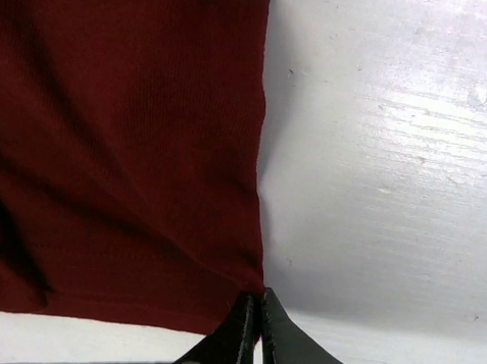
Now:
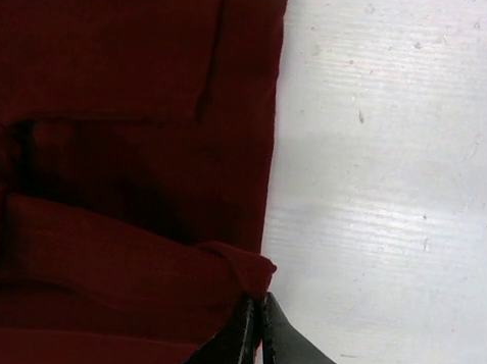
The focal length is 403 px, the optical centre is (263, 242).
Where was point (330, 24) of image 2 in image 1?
out of view
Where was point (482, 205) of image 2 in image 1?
out of view
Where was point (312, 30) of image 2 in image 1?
out of view
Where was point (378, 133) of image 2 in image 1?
out of view
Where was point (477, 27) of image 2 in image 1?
out of view
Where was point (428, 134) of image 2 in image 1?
out of view
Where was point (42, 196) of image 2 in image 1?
out of view
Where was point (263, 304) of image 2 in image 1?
on the gripper
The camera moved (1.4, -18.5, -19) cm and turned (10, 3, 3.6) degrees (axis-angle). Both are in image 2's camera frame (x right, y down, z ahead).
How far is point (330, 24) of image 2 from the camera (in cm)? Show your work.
Match in image 1: out of view, so can't triangulate
Estimated depth ≈ 18.2 cm
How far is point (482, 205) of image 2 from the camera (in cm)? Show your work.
Match in image 1: out of view, so can't triangulate
Estimated depth ≈ 21.3 cm
